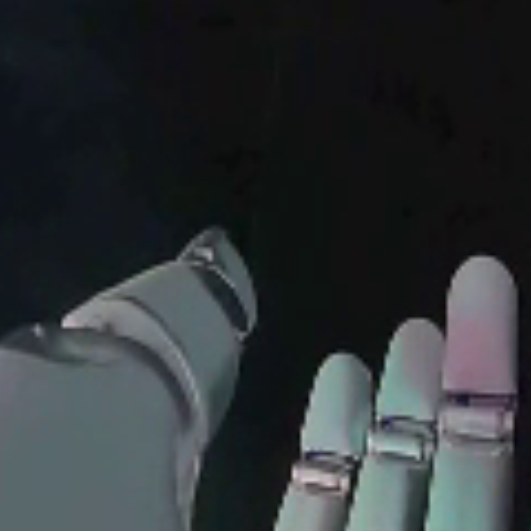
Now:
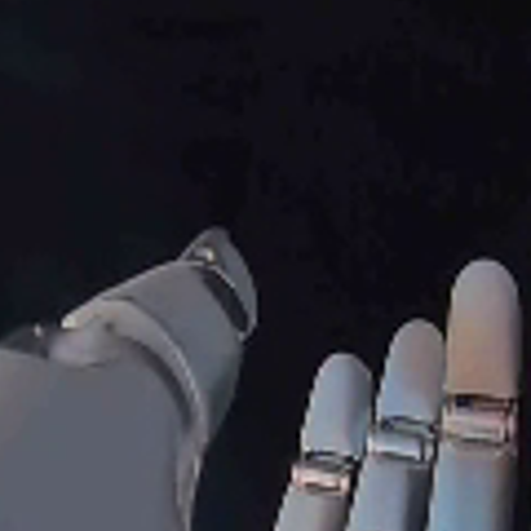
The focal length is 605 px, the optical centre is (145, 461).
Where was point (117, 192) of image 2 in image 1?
[123, 192]
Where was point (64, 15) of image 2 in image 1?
[71, 15]
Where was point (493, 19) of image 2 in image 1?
[498, 21]
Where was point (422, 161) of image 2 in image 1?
[426, 163]
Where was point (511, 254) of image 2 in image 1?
[510, 253]
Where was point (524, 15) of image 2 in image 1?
[529, 17]
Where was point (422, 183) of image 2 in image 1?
[426, 185]
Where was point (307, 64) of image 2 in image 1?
[312, 65]
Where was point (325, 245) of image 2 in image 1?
[329, 246]
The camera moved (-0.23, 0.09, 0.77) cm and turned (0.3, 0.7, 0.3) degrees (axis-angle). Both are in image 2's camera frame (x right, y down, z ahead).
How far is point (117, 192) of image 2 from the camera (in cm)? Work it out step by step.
In image 1: (123, 192)
Lens distortion: too large to triangulate
Estimated depth ≈ 68.5 cm
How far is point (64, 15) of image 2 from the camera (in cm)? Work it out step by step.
In image 1: (71, 15)
Lens distortion: too large to triangulate
Estimated depth ≈ 74.8 cm
